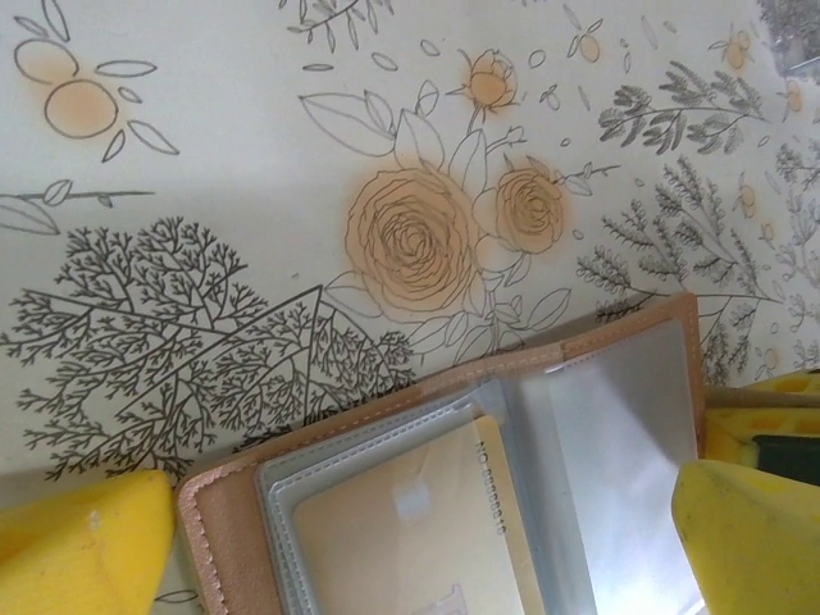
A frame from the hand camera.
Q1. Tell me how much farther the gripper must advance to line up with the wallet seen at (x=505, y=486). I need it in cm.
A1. approximately 3.5 cm

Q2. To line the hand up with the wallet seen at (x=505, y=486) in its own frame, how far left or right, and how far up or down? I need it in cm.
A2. right: 2.4 cm, down: 3.4 cm

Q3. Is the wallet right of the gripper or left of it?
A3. right

